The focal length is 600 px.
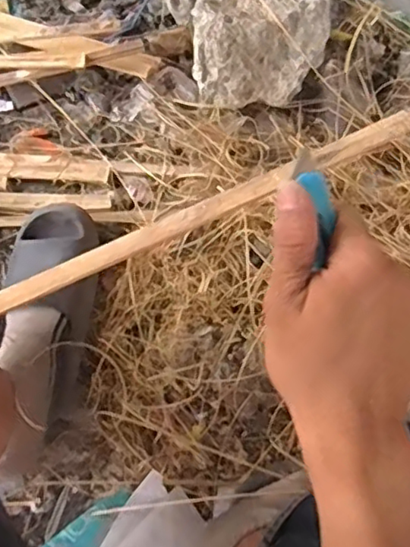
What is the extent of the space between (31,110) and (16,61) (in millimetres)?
80

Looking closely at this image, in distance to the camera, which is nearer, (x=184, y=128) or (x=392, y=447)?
(x=392, y=447)

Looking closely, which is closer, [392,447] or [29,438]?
[392,447]

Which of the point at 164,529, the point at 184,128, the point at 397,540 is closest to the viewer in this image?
the point at 397,540

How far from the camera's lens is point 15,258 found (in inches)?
31.58

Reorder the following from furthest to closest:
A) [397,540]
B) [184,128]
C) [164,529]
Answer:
[184,128] > [164,529] > [397,540]

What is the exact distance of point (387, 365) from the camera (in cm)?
31.1

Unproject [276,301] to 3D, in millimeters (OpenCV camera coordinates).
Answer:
(37, 13, 315)

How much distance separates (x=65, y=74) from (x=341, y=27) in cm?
48.6

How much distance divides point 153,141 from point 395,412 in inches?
26.63

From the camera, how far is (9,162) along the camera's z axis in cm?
87.6

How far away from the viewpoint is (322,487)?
1.027 feet

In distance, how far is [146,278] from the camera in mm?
825

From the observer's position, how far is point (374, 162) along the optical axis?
92.5 cm

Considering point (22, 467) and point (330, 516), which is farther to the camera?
point (22, 467)

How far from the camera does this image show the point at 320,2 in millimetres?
899

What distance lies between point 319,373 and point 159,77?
0.747 m

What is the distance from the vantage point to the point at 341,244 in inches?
12.66

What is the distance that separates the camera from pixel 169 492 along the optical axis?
760 mm

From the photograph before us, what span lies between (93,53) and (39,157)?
19.3 cm

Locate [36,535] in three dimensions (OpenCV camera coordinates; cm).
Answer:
(-19.9, 30.3, 75.9)

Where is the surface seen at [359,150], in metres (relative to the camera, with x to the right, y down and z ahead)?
(0.086, -0.069, 0.326)

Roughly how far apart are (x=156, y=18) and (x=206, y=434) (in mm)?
682
